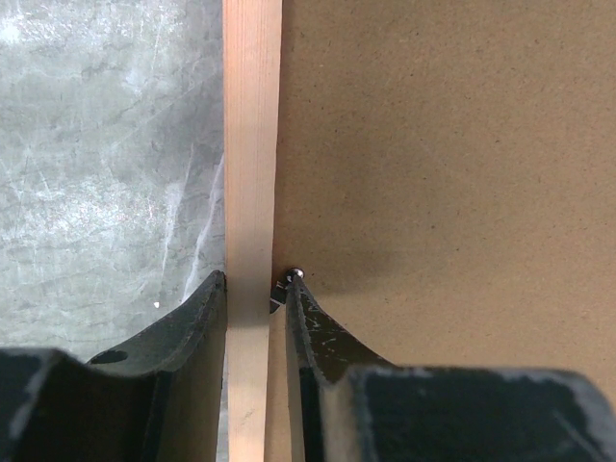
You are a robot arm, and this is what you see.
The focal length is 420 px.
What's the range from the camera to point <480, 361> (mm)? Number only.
189
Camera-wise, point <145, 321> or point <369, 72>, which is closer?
point <369, 72>
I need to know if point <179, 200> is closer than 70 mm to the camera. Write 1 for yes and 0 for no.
0
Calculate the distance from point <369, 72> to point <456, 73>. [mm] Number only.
29
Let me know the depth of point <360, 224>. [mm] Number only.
154
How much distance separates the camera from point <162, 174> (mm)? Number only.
137
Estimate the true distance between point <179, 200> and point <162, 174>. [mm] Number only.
11
